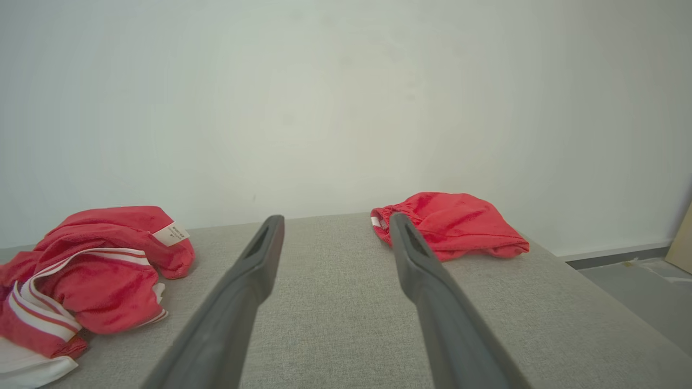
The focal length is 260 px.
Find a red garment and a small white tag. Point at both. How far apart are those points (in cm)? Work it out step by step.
Red garment: at (460, 223), depth ≈ 36.8 cm
Small white tag: at (171, 234), depth ≈ 31.6 cm
Difference in the image plane ≈ 37.2 cm
Depth difference = 36.8 - 31.6 = 5.2 cm
Straight-line distance = √(difference in the image plane² + depth difference²) = √(37.2² + 5.2²) = 37.6 cm
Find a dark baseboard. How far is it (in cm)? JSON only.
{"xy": [638, 255], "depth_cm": 82.4}
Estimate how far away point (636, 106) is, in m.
0.647
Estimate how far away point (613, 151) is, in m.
0.686
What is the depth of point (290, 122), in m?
0.592
